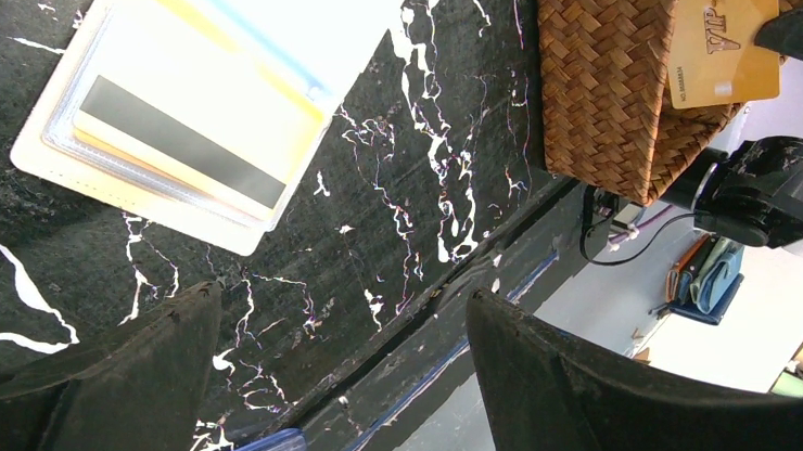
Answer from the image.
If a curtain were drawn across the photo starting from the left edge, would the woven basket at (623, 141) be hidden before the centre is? no
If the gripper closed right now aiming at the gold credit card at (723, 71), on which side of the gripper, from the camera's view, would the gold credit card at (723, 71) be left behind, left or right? right
